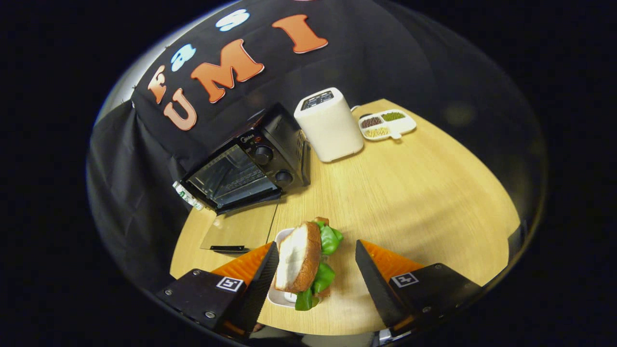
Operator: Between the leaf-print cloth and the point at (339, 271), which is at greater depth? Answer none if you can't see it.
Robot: none
Operator: Length of the straight line joining the point at (250, 246) and the point at (424, 130) in centimetres? Roughly is fine. Digits only.
Robot: 54
Operator: Next, the distance between the point at (347, 97) and the small divided dish at (387, 125). I need it in centimetres. Roughly is fine. Digits only. Answer none if you can't see it.
Robot: 34
Operator: Where in the image can you see the white box-shaped appliance? Answer none if you can't see it.
Robot: (328, 125)
